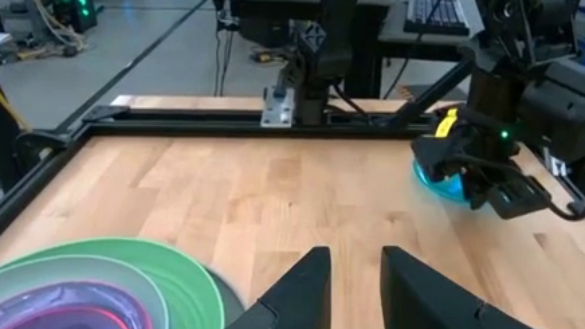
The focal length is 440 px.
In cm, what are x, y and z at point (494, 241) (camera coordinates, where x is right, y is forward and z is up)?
(23.7, 49.2, -9.0)

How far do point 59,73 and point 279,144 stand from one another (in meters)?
3.510

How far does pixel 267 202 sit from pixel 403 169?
0.692 ft

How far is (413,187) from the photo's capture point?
1.947 feet

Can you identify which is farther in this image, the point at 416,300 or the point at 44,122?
the point at 44,122

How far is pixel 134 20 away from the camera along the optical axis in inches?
204.41

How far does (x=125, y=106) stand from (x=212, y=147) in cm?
21.1

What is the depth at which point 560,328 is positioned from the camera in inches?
14.91

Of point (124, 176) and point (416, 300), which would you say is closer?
point (416, 300)

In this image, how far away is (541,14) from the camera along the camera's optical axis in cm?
36.5

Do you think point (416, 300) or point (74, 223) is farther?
point (74, 223)

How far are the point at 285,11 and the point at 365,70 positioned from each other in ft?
0.831

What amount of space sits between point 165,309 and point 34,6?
4623 millimetres

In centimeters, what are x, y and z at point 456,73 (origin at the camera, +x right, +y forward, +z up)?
(25.6, 67.3, 14.1)

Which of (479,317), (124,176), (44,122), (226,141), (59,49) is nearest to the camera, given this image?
(479,317)

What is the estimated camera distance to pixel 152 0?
589.0cm

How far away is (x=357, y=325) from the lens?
38.6 cm

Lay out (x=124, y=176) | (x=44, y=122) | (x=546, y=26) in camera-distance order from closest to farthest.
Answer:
(x=546, y=26) → (x=124, y=176) → (x=44, y=122)

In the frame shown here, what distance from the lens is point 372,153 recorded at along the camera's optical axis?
2.234ft

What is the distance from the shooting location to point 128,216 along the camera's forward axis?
537 mm

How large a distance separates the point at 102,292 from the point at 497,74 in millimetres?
405

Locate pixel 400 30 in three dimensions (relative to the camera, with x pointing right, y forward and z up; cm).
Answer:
(27.1, 109.9, 33.4)

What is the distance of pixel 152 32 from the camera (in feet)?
15.520
